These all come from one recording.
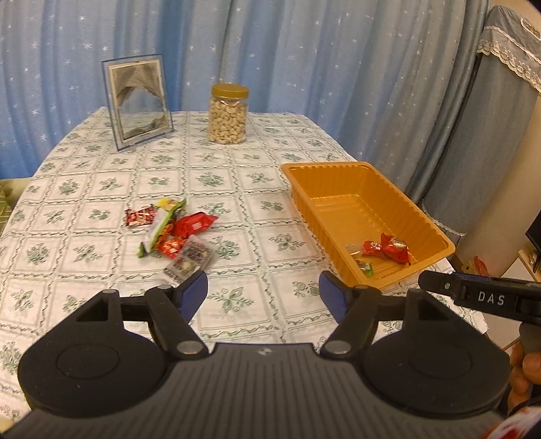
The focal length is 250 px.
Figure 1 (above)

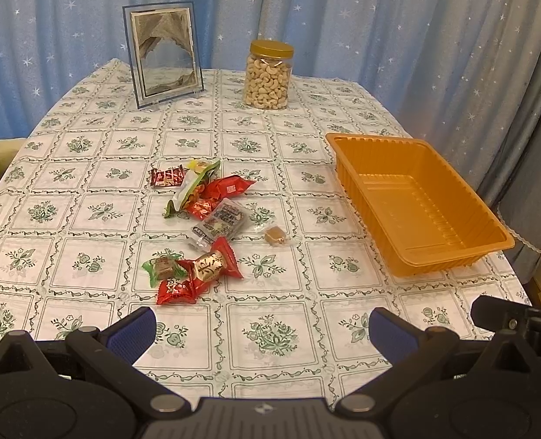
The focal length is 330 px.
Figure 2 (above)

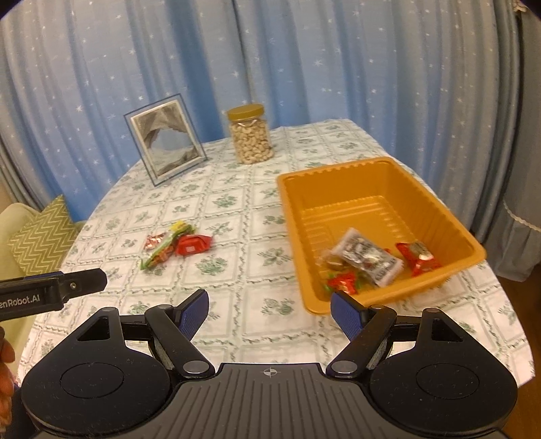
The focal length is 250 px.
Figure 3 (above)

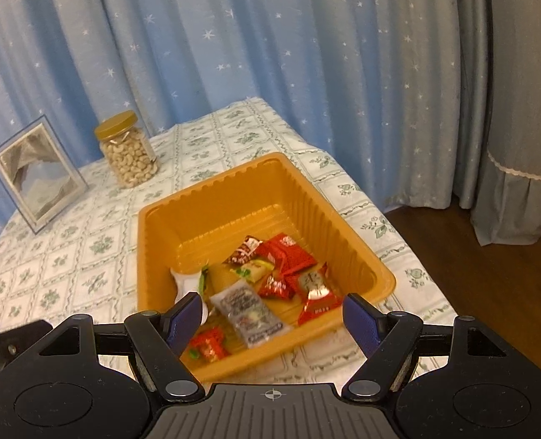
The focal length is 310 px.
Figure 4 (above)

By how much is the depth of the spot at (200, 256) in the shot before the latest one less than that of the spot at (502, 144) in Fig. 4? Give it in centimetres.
50.0 cm

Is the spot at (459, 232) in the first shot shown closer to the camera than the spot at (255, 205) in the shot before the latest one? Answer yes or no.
No

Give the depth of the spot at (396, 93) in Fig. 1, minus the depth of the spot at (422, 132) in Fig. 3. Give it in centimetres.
20.0 cm

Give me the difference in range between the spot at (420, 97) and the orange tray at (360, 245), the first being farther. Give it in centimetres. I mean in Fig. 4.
Approx. 78.5 cm

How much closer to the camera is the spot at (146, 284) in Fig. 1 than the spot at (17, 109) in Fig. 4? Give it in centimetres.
38.1 cm

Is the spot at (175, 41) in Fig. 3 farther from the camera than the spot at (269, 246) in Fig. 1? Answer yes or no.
Yes

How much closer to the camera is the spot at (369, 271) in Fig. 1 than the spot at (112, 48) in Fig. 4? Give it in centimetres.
32.0 cm

